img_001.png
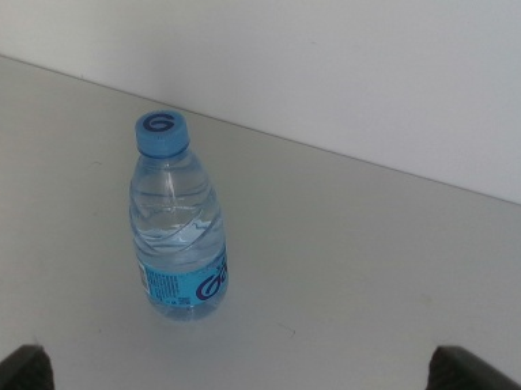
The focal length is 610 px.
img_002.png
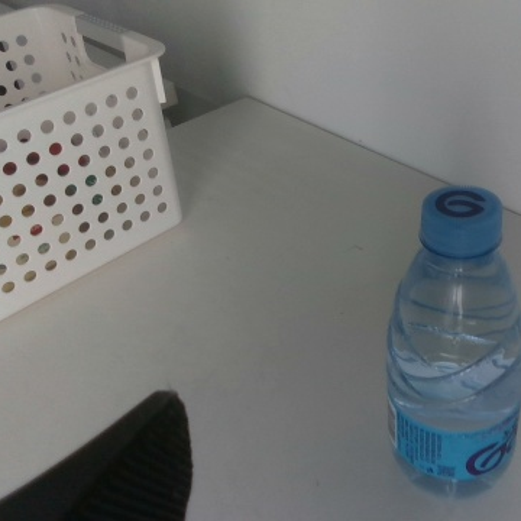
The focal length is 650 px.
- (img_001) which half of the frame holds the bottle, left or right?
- Left.
